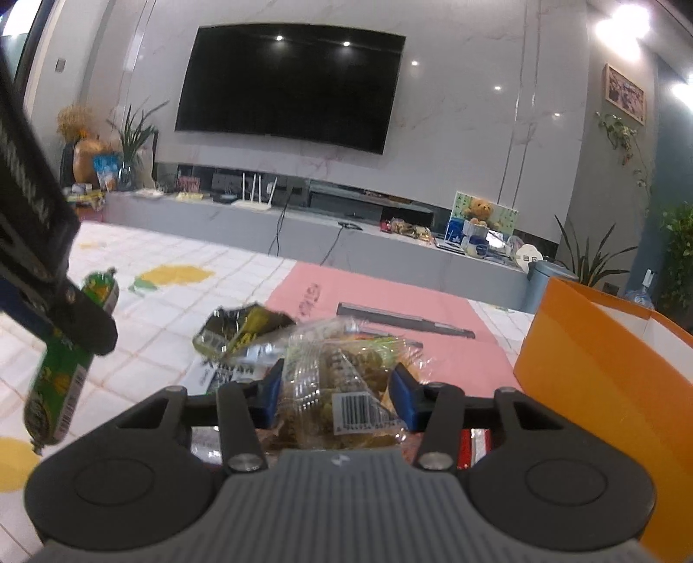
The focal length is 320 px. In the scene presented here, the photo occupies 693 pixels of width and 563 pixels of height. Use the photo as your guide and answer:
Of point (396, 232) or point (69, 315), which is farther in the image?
point (396, 232)

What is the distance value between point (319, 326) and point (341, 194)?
5.075 feet

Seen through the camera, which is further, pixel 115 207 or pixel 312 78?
pixel 115 207

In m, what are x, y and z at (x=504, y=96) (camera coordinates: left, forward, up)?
(-0.897, 1.398, 1.083)

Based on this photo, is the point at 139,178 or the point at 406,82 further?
the point at 139,178

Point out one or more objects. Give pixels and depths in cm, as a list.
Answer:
- orange box (598, 381): 18.1 cm

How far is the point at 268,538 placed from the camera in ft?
0.131

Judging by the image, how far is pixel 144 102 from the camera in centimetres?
156.6

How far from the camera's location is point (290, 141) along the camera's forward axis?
1.606m

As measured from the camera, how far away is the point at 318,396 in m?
0.102

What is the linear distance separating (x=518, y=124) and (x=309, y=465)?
1956mm

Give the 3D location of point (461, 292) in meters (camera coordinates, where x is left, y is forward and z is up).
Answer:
(-0.584, 1.523, -0.001)

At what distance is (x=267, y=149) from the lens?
5.360 ft

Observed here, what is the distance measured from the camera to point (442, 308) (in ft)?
1.508

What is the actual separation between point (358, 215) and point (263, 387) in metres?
1.717

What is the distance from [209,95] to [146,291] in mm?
1641

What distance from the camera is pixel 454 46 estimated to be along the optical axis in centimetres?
132.8

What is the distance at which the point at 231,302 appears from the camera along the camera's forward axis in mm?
349
